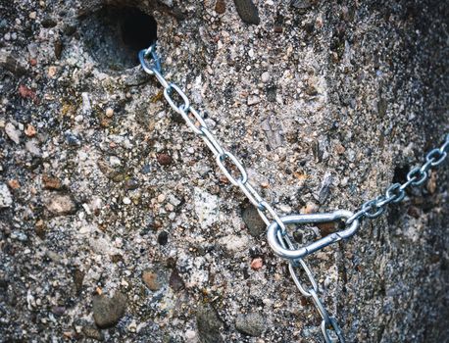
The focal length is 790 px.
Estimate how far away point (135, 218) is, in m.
0.74
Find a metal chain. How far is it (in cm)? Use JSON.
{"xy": [208, 136], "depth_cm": 70.1}
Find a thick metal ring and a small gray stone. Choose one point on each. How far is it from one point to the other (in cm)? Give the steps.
Thick metal ring: at (318, 242), depth: about 65.9 cm
Small gray stone: at (109, 309), depth: about 74.8 cm
Difference in the image plane: about 19.9 cm
Depth difference = 74.8 - 65.9 = 8.9 cm
Distance = sqrt(difference in the image plane^2 + depth difference^2) = sqrt(19.9^2 + 8.9^2) = 21.8 cm
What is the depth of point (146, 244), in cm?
74.4
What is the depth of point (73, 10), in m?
0.74
